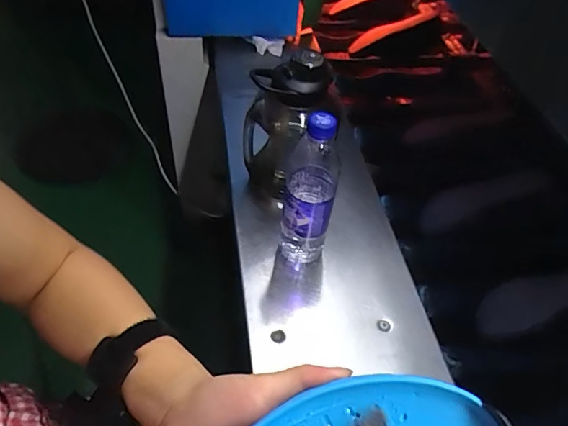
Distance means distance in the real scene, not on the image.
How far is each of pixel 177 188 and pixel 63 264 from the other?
1118 millimetres

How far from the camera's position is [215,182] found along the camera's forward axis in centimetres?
133.3

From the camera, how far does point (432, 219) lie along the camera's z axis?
2.462 ft

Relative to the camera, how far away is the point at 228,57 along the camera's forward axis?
3.441 feet

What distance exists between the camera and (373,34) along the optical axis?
1.108 metres

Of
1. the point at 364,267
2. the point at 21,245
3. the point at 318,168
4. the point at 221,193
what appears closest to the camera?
the point at 21,245

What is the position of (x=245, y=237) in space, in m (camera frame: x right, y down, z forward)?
(-0.057, 0.036, 0.665)

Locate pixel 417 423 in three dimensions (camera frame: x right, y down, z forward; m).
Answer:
(0.068, 0.108, 0.229)

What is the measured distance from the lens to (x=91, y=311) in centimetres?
34.5

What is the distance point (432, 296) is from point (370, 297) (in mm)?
113

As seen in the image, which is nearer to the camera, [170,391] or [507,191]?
[170,391]

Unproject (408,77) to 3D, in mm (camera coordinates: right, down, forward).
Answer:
(323, -353, 1164)

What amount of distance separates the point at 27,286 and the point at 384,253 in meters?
0.476

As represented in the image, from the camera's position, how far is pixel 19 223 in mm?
322

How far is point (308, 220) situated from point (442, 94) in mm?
724

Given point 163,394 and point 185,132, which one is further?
point 185,132

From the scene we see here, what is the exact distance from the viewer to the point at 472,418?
0.216 m

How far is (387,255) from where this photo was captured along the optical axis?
0.666 meters

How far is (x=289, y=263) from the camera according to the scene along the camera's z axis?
2.076ft

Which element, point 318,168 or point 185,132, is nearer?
point 318,168

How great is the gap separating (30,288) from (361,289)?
40.9 centimetres

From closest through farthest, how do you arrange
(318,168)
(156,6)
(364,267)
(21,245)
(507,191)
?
(21,245)
(318,168)
(364,267)
(507,191)
(156,6)

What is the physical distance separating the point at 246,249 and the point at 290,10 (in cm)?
106.1
